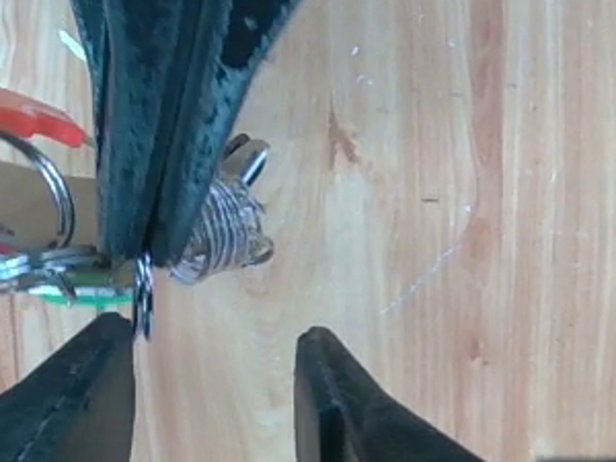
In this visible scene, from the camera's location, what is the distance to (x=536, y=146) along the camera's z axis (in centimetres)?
37.9

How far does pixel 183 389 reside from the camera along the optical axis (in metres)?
0.36

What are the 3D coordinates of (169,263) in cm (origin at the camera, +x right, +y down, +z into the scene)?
(-2.1, 0.5, 13.2)

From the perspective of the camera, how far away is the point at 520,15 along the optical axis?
0.36 metres

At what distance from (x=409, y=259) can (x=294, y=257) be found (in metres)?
0.05

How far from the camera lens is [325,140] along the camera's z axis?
1.161 feet

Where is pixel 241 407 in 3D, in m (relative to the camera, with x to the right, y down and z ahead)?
(-0.029, 0.074, 0.369)

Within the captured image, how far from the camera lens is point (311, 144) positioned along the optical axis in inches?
13.88

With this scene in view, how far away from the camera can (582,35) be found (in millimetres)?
373

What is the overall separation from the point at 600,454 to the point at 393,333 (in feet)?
0.41

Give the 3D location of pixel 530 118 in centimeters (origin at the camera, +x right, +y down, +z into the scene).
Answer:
(9.2, -4.7, 37.5)

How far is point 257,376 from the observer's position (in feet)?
1.21

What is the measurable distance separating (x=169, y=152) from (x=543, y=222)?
0.972ft

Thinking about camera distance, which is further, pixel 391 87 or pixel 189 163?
pixel 391 87

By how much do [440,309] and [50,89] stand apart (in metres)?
0.18

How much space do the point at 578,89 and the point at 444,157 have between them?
65mm

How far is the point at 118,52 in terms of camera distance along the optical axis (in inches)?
4.08

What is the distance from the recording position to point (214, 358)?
362 mm

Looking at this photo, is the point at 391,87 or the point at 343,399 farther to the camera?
the point at 391,87

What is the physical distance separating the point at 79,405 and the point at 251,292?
25.6 cm
